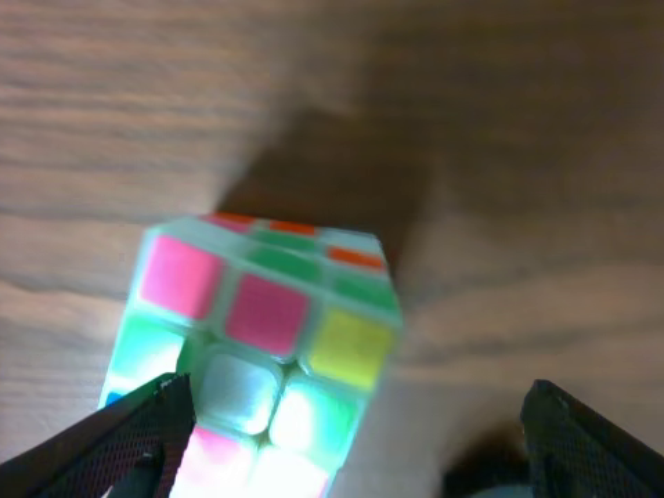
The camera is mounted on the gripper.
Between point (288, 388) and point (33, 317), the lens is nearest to point (288, 388).
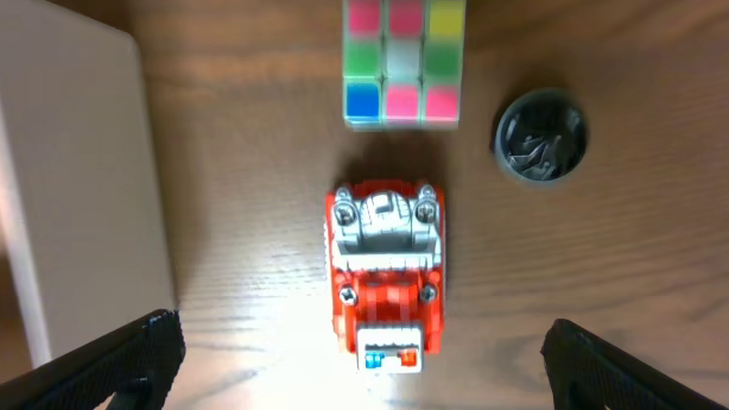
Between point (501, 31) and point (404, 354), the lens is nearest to point (404, 354).
